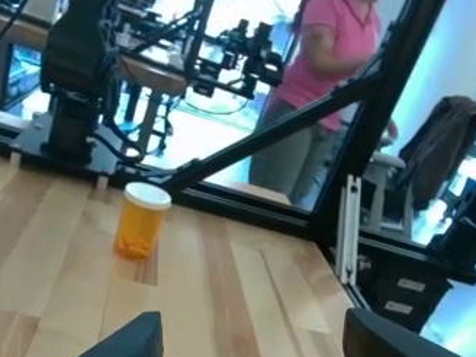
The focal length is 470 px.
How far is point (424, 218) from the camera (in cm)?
239.3
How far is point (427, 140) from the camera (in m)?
2.29
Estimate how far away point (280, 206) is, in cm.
69.2
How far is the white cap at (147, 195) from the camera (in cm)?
45.0
